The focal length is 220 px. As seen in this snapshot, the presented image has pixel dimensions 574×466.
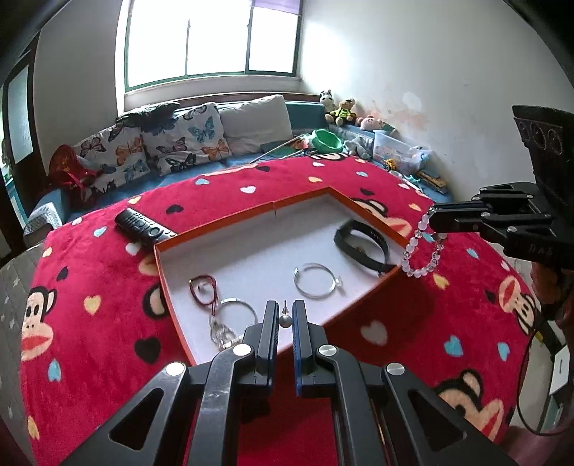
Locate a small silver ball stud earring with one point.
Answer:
(286, 319)

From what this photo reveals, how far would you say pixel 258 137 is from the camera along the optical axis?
157.5cm

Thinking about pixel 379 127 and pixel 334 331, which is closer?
pixel 334 331

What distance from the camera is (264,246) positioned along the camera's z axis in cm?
29.4

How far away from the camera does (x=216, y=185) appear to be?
422 millimetres

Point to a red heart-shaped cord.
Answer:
(202, 288)

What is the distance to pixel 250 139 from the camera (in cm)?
154.6

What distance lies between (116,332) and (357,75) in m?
2.44

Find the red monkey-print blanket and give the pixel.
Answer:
(89, 286)

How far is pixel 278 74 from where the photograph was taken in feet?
6.90

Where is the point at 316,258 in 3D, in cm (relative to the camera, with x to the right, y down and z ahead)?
(3.7, 1.2, 28.3)

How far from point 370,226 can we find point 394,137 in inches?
68.69

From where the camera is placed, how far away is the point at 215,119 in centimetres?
135.8

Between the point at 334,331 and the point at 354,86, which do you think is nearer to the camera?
the point at 334,331

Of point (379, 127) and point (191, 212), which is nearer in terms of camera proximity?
point (191, 212)

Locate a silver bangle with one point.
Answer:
(318, 281)

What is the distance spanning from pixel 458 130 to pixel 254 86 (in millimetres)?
2099

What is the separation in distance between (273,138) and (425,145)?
1.25m

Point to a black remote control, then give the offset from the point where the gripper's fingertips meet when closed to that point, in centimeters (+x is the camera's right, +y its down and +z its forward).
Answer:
(143, 225), offset (-22.4, -7.2, 15.9)

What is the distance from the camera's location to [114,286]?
22.1 centimetres

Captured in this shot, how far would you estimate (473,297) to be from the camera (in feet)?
0.80

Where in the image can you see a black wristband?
(362, 246)

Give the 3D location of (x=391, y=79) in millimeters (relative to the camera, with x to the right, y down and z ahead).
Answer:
(909, -1479, 1331)
